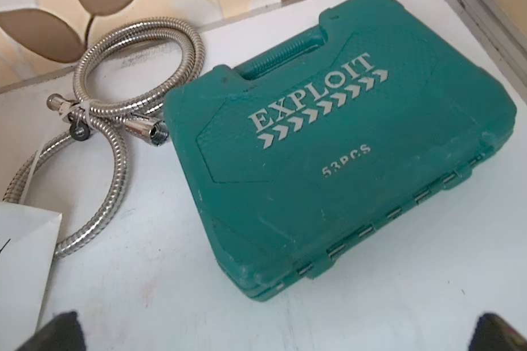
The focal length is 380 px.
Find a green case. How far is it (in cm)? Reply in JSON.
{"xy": [321, 135], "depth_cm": 29.5}
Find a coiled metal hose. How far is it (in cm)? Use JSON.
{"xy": [135, 114], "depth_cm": 39.3}
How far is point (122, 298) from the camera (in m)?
0.302
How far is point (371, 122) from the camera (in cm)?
29.6
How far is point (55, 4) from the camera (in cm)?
45.5
